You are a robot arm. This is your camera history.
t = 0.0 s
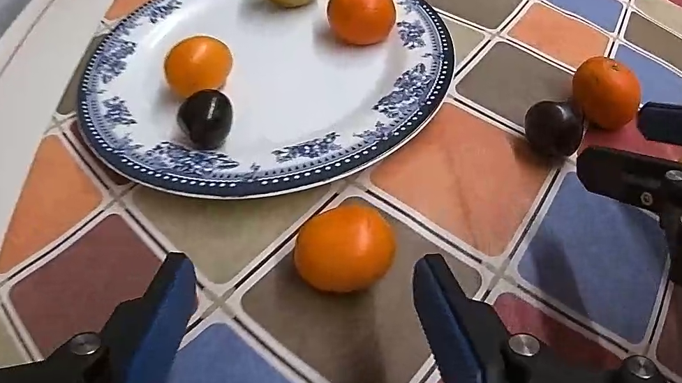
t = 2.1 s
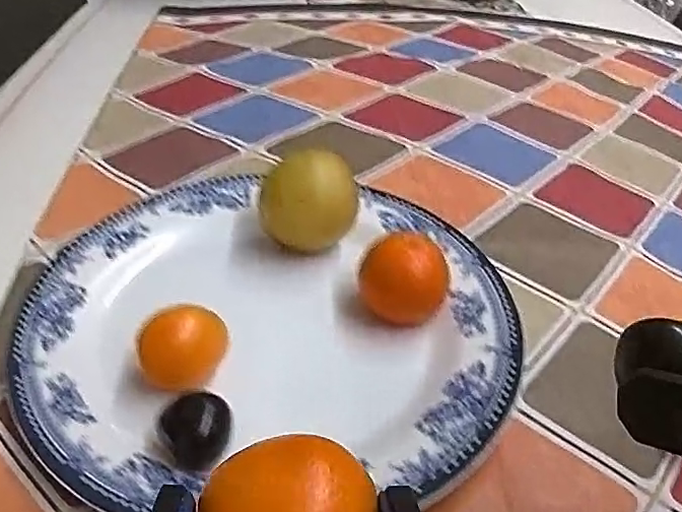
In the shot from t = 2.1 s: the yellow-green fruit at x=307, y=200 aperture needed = 4.7 centimetres
